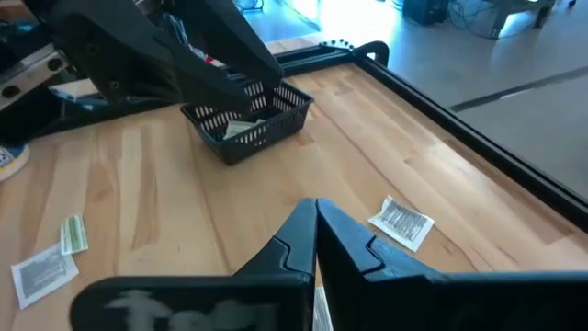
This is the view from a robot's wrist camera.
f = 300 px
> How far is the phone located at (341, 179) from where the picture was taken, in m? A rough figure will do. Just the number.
not found
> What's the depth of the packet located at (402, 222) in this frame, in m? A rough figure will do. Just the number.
0.32
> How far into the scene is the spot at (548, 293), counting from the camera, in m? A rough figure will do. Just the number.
0.03
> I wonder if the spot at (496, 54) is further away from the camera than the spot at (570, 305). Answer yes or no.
yes
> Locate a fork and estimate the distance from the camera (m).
not in view
